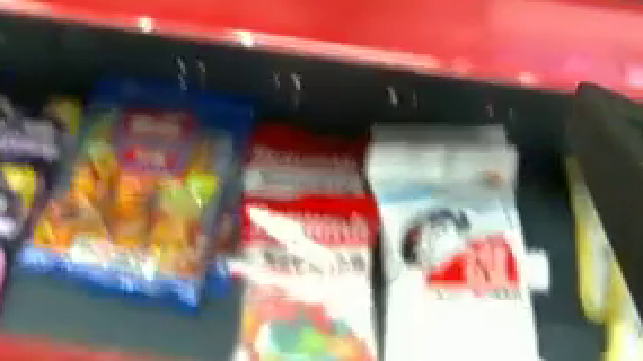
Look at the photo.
(1) From the camera, how far is the spot at (395,129)? Use a full sentence.
Solution: Relative to the camera, the spot at (395,129) sits at a depth of 0.752 metres.
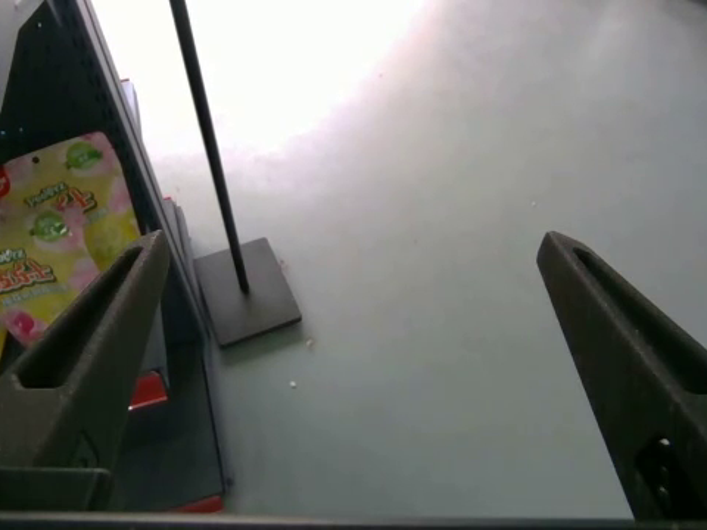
(2) From the camera, how far is the spot at (100,183)? Use a full sentence.
Solution: Relative to the camera, the spot at (100,183) sits at a depth of 0.592 metres.
